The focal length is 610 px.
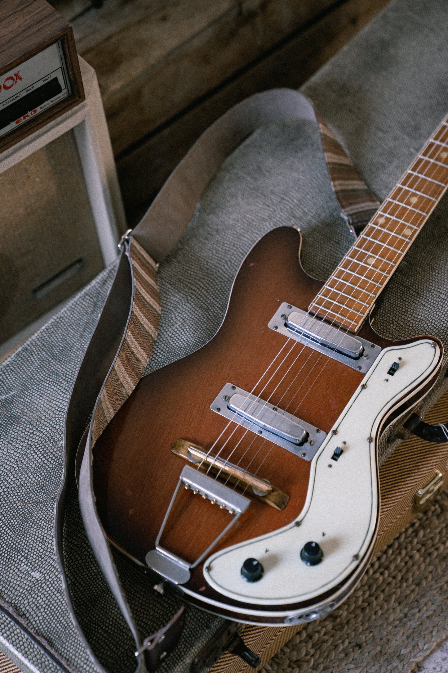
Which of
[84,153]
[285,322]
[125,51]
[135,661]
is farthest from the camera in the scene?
[125,51]

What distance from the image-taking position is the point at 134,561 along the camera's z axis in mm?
677

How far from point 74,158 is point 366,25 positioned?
69 centimetres

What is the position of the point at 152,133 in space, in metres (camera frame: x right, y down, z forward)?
(-0.15, -0.43, 1.29)

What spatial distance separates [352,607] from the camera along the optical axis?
0.96 m

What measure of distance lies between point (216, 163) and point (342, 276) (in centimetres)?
38

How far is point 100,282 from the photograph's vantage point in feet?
3.22

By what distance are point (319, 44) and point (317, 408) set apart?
1.08 metres

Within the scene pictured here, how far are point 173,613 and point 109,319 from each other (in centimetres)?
40

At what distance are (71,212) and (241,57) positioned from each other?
564 millimetres

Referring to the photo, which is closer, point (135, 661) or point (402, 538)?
point (135, 661)

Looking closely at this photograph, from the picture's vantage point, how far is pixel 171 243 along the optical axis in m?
1.01

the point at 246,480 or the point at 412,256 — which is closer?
the point at 246,480

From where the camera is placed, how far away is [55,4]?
1.24 metres

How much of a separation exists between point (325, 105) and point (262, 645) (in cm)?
93

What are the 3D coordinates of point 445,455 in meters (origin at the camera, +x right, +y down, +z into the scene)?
(0.32, 0.17, 0.89)

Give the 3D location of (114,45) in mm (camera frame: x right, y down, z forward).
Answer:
(-212, -560, 1180)

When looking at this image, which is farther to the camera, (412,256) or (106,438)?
(412,256)

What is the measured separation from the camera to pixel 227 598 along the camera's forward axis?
64 cm

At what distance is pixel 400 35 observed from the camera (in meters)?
1.23

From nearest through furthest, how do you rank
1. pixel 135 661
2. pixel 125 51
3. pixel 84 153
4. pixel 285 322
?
pixel 135 661 → pixel 285 322 → pixel 84 153 → pixel 125 51

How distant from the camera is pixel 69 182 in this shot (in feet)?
3.36

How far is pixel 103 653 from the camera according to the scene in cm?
66
